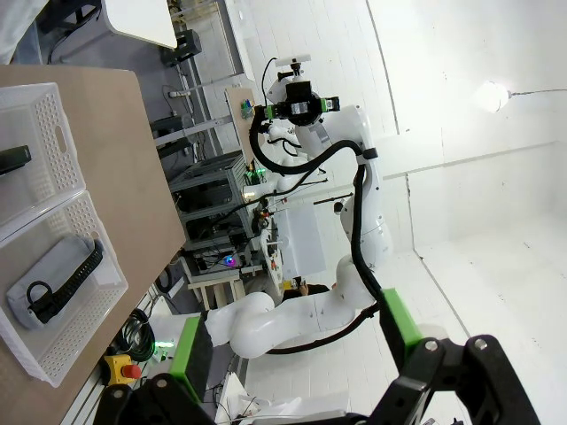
Between the surface at (131, 198) and the surface at (174, 298), the lens is nearest to the surface at (131, 198).
The distance from the camera to the surface at (33, 38) is 1.1 m.
For the surface at (69, 123) versus the surface at (339, 40), the deeper object is the surface at (339, 40).
The Euclidean distance from the surface at (131, 198) to the surface at (165, 75) measures 2.8 m.
Looking through the camera, the surface at (409, 34) is about 3.0 m away.
In this image, the depth of the surface at (165, 75) is roughly 3.0 m.
The straight-line distance between the surface at (409, 34) and the surface at (69, 123) is 3.6 m.
